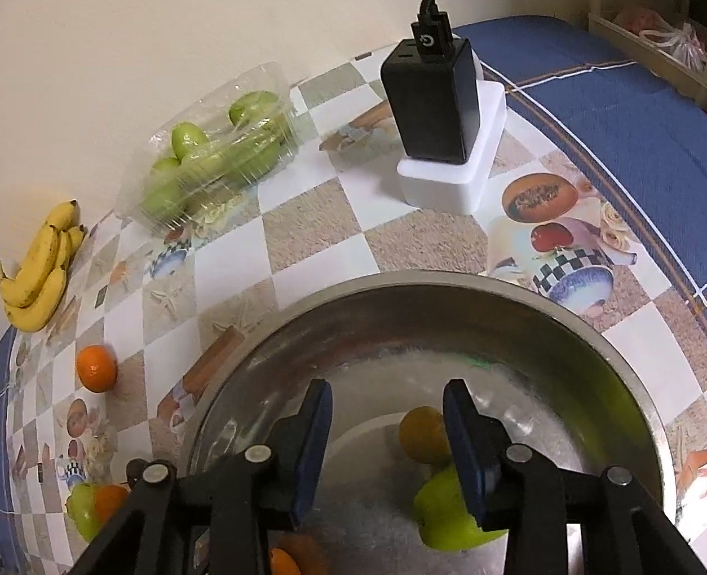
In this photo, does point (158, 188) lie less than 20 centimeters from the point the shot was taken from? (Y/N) N.
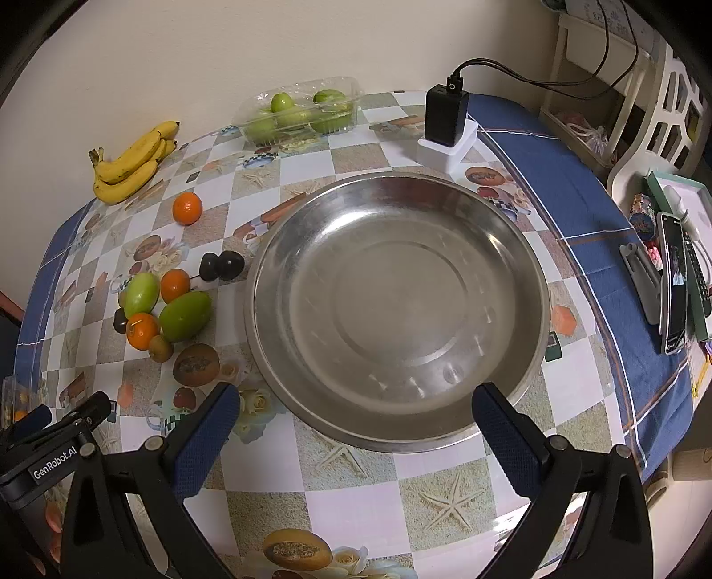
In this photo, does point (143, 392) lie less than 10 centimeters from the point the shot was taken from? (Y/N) N.
